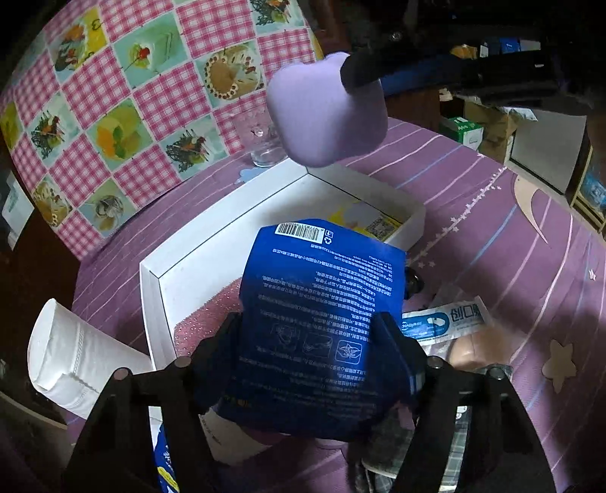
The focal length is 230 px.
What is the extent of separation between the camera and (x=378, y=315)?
10.6 cm

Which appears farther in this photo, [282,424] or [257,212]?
[257,212]

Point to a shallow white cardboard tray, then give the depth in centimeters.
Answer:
(227, 243), 27.3 centimeters

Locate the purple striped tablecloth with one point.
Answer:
(492, 212)

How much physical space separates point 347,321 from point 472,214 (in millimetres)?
204

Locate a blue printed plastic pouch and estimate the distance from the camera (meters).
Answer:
[318,326], 0.106 meters

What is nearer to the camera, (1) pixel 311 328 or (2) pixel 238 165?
(1) pixel 311 328

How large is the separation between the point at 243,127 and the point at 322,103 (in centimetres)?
27.4

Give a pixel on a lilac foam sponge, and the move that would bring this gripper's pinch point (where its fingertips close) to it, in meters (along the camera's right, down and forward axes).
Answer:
(326, 114), offset (0.009, -0.103, -0.032)

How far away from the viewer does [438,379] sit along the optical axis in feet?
0.200

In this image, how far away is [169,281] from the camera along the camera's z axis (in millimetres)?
260

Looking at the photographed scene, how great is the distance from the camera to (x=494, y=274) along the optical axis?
0.528ft

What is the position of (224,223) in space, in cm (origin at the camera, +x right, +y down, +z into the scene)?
(-11.1, -4.0, 29.0)

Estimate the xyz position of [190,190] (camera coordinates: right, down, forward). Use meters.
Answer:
(-0.234, -0.128, 0.409)

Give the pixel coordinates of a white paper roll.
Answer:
(72,357)

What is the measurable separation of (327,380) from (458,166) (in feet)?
1.039

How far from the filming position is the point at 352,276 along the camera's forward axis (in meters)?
0.117

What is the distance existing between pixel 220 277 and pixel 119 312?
0.665ft

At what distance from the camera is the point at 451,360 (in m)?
0.132

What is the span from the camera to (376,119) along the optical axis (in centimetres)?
10.4

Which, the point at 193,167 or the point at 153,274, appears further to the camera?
the point at 193,167

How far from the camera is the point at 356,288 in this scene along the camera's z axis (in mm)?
115
